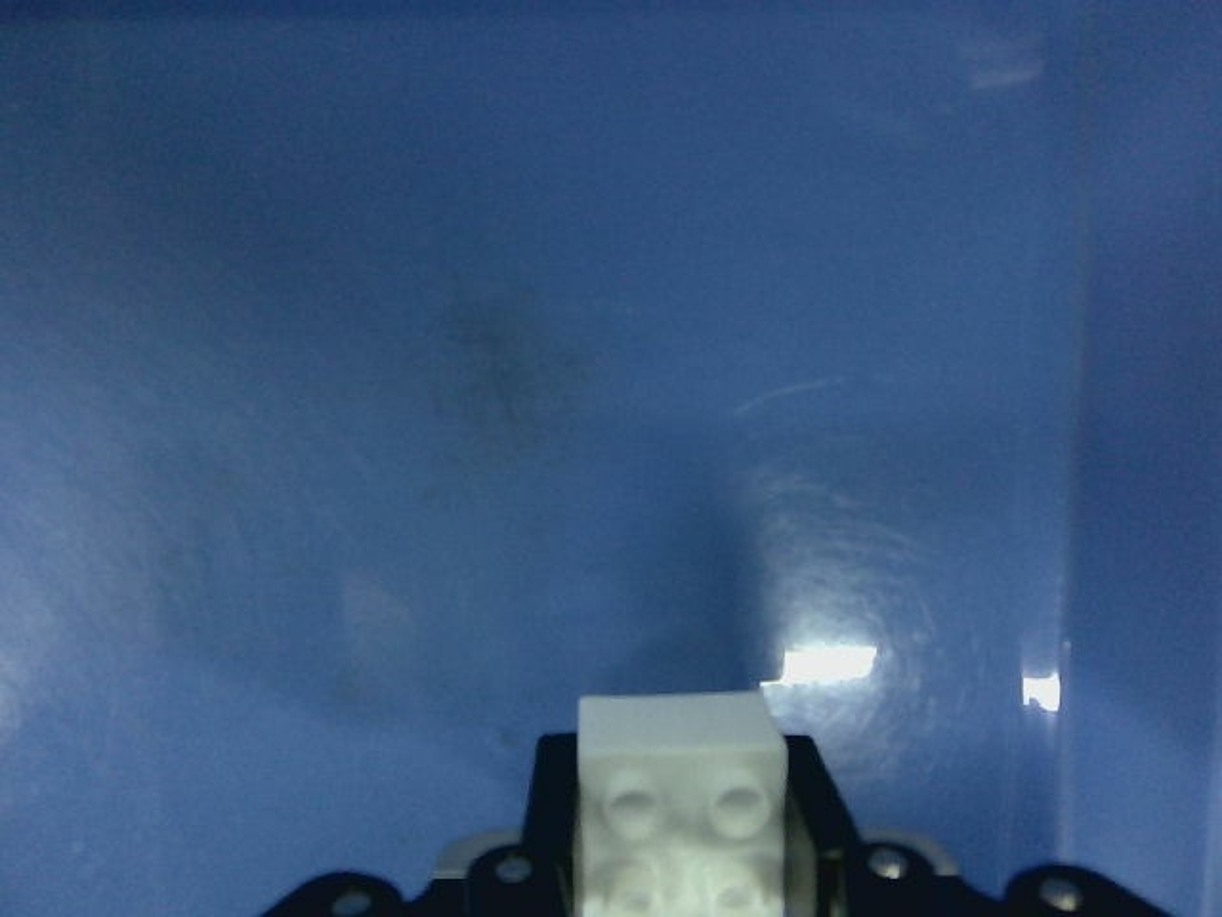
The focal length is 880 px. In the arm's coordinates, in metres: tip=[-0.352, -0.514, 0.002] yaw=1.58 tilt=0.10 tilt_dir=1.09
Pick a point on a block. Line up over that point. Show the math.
Block: at (680, 772)
Where the gripper would land: (684, 779)
Error right in the image ≈ -0.005 m
Error up in the image ≈ 0.013 m
Image right, in the arm's axes = (cos(yaw), sin(yaw)) = (cos(1.58), sin(1.58)) = (-0.009, 1.000)
Image up, in the arm's axes = (-sin(yaw), cos(yaw)) = (-1.000, -0.009)
Move = error right × image right + error up × image up = -0.005 × (-0.009, 1.000) + 0.013 × (-1.000, -0.009) = (-0.013, -0.005) m
New position = tip + move = (-0.352, -0.514) + (-0.013, -0.005) = (-0.365, -0.519) m
Distance to move = √((-0.013)² + (-0.005)²) = 0.014 m
Lined up before moving (within 0.02 m)? 0.014 < 0.02, so yes
